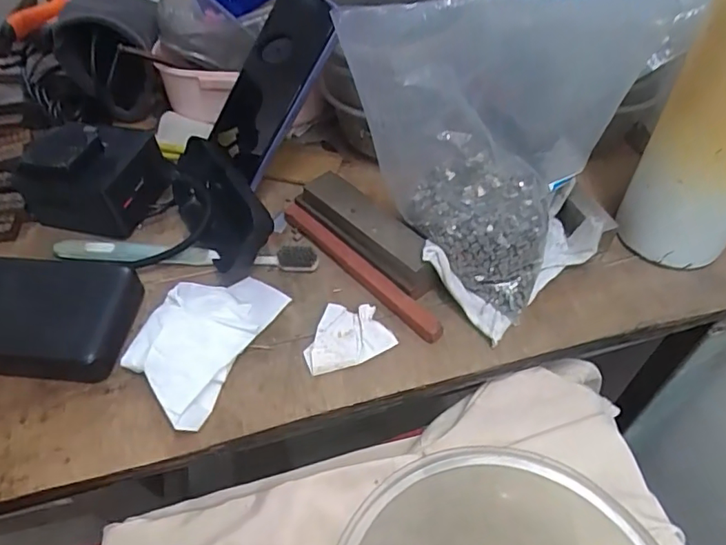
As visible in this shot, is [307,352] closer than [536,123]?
Yes

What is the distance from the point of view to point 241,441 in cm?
30.4

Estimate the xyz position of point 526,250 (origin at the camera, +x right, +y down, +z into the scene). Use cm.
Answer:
(10.0, -1.4, 33.3)

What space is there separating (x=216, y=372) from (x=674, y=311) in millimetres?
283

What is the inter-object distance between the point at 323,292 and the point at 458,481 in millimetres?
143

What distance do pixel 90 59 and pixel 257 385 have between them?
294 mm

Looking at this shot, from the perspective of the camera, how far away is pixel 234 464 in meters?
0.376

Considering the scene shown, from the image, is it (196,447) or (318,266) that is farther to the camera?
(318,266)

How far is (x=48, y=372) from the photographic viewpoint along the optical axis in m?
0.318

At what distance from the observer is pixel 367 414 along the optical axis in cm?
37.0

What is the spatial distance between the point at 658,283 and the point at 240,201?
304 millimetres

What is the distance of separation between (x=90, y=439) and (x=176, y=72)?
284 millimetres

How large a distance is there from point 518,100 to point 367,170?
0.138 meters

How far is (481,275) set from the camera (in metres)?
0.337

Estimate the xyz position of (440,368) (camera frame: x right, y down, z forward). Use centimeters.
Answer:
(4.5, 5.6, 31.9)

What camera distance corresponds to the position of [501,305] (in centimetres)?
34.2

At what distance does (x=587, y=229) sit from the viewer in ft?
1.156

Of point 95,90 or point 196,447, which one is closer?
point 196,447

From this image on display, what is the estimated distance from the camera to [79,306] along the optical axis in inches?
12.48

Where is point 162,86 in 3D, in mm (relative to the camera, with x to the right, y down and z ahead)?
(-170, -158, 464)

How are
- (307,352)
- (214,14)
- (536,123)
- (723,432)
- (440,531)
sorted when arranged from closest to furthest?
1. (440,531)
2. (307,352)
3. (536,123)
4. (214,14)
5. (723,432)

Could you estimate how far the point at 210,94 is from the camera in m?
0.439

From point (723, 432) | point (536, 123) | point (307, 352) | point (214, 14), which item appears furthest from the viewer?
point (723, 432)
